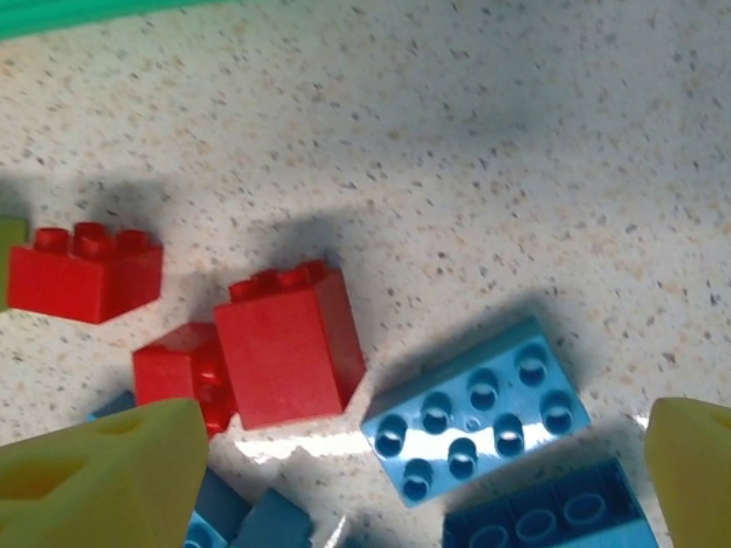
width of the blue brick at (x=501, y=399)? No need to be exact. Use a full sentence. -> For the blue brick at (x=501, y=399), the width is 3 cm.
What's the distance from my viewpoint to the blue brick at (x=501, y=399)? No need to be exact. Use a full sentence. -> The distance between the lens and the blue brick at (x=501, y=399) is 16 cm.
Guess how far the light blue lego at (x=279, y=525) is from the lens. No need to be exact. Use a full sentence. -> In camera coordinates, the light blue lego at (x=279, y=525) has a depth of 18 cm.
